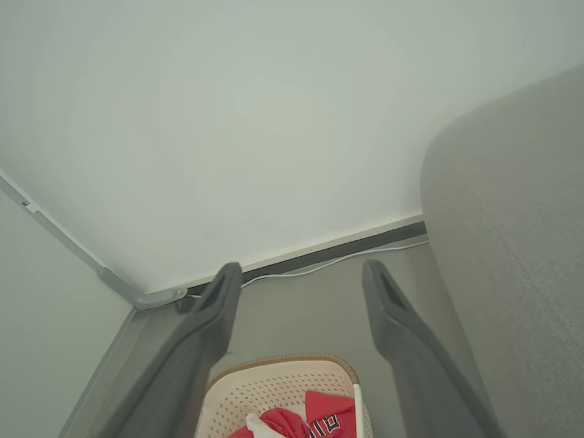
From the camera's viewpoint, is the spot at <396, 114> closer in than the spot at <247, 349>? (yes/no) yes
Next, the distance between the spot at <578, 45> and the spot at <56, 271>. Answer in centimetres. 131.9 centimetres
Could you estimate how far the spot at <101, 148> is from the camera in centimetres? 73.9 centimetres
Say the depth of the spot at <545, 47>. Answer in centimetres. 54.1 centimetres
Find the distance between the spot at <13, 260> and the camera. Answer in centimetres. 75.1 centimetres
